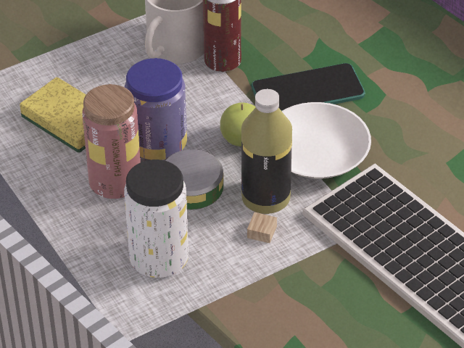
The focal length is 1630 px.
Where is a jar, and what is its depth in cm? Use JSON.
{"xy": [156, 218], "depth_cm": 197.1}
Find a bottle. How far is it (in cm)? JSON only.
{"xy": [266, 156], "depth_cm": 205.7}
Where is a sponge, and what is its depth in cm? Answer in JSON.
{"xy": [57, 112], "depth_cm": 223.3}
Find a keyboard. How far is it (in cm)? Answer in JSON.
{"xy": [399, 243], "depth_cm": 207.2}
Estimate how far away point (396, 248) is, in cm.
206.7
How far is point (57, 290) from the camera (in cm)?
146.0
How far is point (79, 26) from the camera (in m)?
2.399
